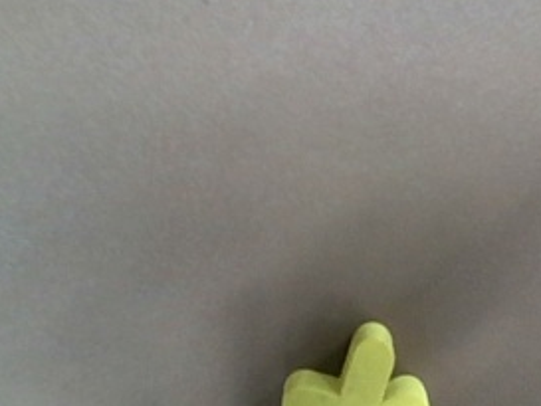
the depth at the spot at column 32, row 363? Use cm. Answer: Depth: 15.6 cm.
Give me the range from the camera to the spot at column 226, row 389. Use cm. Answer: The depth is 15.5 cm.
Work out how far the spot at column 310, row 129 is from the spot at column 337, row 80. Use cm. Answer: Straight line: 1.0 cm.
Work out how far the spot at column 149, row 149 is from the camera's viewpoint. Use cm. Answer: It's 14.4 cm away.
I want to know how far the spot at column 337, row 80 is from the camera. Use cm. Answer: Around 13.9 cm.
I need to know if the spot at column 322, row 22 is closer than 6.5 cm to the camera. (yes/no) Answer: No
